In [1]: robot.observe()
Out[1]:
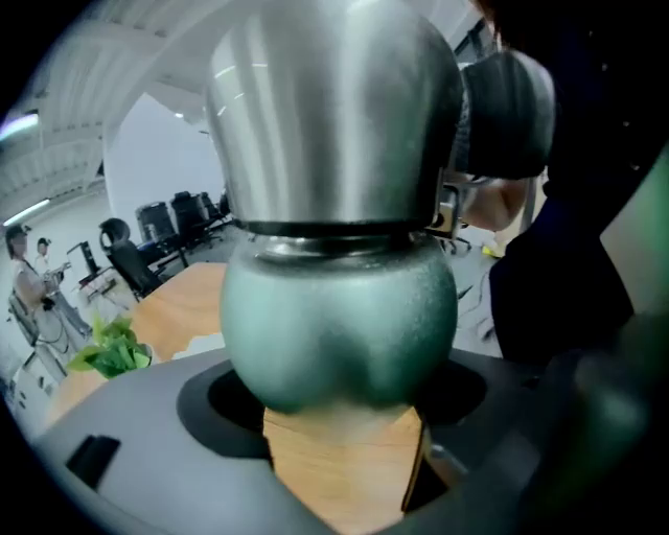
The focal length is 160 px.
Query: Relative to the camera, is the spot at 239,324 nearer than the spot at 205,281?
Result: Yes.
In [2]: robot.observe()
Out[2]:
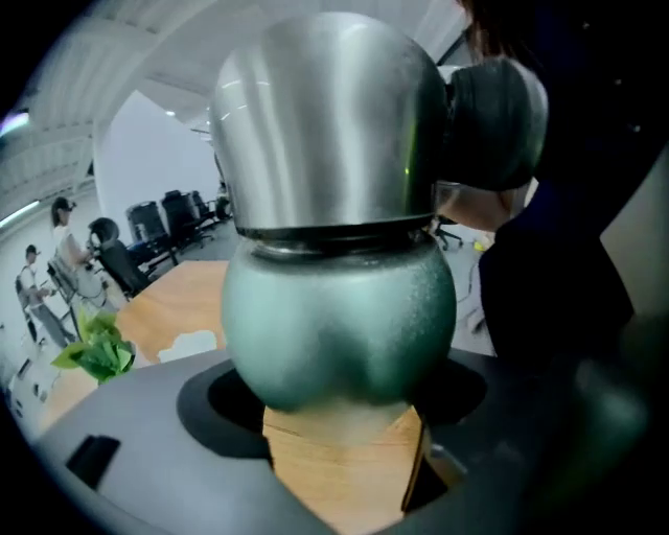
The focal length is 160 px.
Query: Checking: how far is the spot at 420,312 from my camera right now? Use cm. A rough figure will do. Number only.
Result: 5
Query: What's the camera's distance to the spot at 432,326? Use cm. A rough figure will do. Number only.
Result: 5
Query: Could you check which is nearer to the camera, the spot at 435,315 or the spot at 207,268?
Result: spot at 435,315
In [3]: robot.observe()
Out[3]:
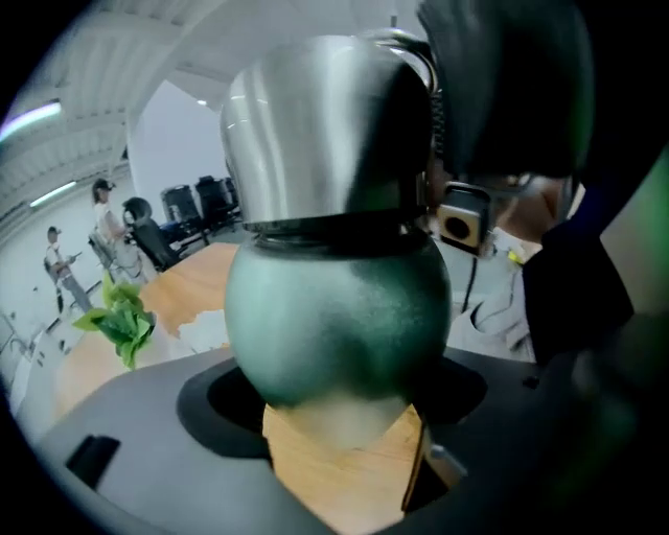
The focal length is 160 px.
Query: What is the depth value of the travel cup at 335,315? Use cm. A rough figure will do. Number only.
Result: 5
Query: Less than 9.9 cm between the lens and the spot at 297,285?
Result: Yes.
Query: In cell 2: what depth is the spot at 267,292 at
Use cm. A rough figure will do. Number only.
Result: 5
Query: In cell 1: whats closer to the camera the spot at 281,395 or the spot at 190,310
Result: spot at 281,395
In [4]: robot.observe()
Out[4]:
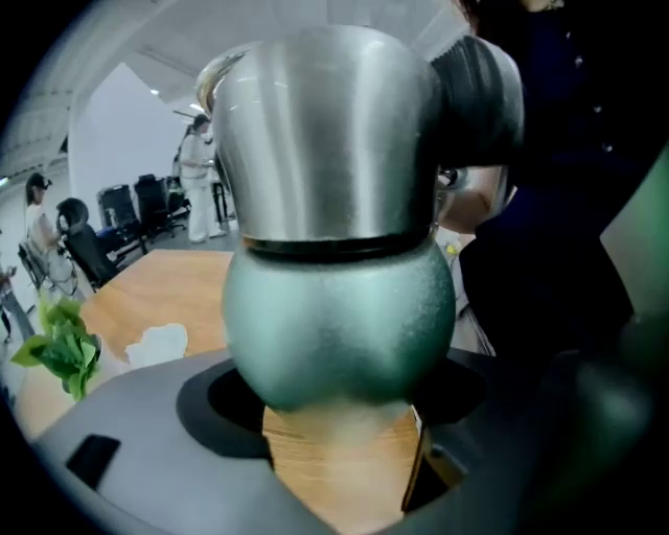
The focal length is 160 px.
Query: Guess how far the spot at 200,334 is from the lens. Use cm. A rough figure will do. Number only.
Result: 24
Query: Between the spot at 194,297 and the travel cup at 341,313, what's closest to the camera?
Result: travel cup at 341,313
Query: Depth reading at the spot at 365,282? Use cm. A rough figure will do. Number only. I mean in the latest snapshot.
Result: 6
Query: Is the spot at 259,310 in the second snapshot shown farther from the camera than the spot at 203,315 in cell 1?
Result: No.
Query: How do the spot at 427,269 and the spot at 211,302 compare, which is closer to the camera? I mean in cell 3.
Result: spot at 427,269
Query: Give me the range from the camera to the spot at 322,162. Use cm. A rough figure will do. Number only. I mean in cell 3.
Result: 5
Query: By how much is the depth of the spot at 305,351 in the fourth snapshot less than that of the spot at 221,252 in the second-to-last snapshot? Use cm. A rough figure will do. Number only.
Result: 59
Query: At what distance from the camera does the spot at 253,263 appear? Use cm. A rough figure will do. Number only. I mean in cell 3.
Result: 6
